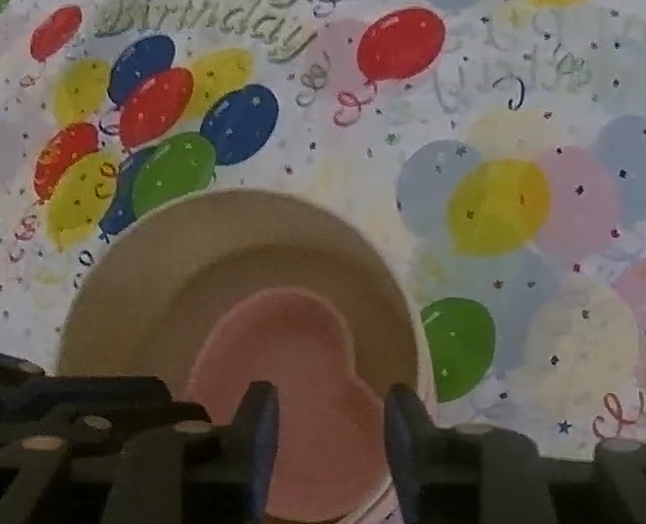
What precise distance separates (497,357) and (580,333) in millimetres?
35

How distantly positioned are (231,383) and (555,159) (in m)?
0.170

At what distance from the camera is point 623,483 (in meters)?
0.077

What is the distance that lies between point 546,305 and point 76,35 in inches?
13.06

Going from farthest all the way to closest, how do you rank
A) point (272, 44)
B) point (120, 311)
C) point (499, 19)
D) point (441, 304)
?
1. point (272, 44)
2. point (499, 19)
3. point (441, 304)
4. point (120, 311)

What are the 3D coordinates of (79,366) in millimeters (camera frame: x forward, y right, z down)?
(206, -76, 33)

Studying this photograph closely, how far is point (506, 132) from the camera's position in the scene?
30.2 centimetres

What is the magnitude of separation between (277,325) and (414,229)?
9.5cm

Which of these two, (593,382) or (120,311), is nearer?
(120,311)

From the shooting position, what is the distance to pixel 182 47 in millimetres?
380

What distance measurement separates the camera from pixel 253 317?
228 millimetres

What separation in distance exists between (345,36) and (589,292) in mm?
184

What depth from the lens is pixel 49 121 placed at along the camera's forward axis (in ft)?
1.270

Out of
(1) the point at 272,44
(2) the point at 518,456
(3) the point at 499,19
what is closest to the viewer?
(2) the point at 518,456

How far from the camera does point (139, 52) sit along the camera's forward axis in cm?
38.9

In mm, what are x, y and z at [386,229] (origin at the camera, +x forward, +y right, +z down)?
(300, 28, -14)

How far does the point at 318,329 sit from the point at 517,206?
116 mm

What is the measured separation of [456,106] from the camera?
316 mm

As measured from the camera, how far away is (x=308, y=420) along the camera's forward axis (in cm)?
21.6

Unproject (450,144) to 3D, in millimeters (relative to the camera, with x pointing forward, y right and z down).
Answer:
(308, 58, -53)

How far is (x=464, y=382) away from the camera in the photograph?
0.865 ft

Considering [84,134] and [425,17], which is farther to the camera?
[84,134]
